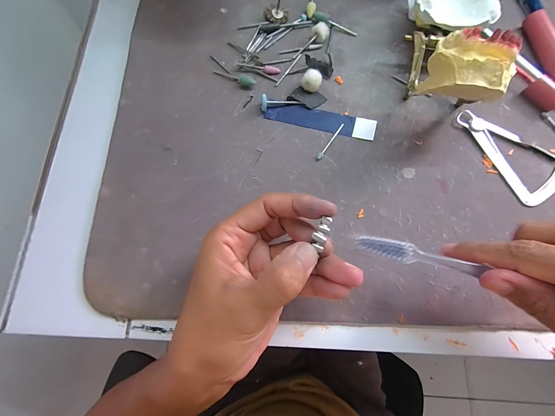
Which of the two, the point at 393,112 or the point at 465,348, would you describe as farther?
the point at 393,112

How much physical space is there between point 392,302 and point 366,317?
0.02 m

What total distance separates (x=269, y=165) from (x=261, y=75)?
99mm

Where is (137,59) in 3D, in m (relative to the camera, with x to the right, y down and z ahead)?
(-0.144, -0.152, 0.257)

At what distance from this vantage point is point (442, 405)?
851 millimetres

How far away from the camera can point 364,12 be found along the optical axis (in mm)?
267

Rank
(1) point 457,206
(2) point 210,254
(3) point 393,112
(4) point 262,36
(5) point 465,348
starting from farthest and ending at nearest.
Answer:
(4) point 262,36 > (3) point 393,112 > (1) point 457,206 > (5) point 465,348 > (2) point 210,254

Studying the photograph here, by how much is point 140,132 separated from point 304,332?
232 mm

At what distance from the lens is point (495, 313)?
7.53 inches

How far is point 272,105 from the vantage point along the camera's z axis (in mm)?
240

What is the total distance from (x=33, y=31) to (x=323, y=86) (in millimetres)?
520

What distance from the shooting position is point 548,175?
21.6 centimetres

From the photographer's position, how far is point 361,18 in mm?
265

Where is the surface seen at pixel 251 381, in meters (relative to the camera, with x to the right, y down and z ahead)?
(-0.039, 0.262, 0.378)

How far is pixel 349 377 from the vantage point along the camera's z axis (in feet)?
1.27

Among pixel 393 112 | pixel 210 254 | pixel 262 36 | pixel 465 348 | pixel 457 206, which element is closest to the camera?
pixel 210 254

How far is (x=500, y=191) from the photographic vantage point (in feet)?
0.70

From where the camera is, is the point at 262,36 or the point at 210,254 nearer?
the point at 210,254

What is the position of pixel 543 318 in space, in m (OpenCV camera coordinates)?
(0.136, 0.056, 0.128)

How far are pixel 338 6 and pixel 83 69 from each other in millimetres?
277

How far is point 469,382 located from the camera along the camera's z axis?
84.3 centimetres

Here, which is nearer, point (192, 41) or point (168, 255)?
point (168, 255)

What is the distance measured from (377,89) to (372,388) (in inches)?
17.21
